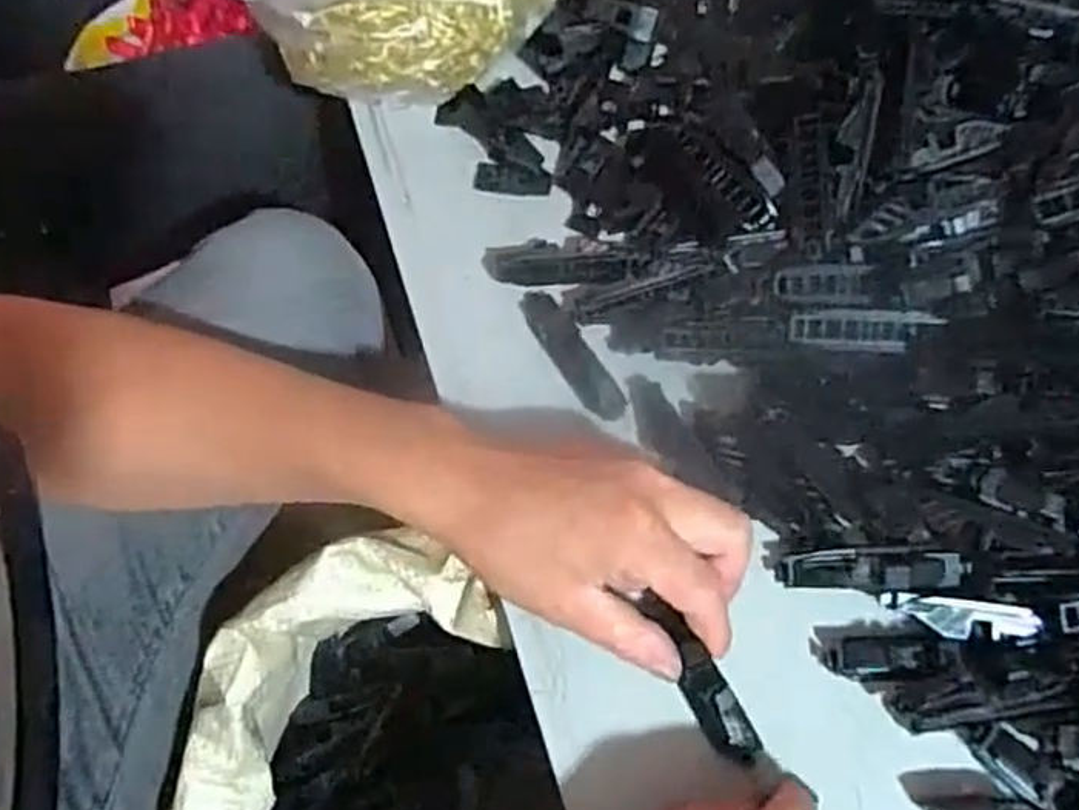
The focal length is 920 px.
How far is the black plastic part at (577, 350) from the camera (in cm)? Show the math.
Edges: (529, 290), (616, 423)
Actual size ≈ 8.2 cm
Size in the image = √((616 - 529)² + (423 - 290)²) = 159 px
Distance = focal length · actual size / size in the image = 920 · 8.2 / 159 = 47.4 cm
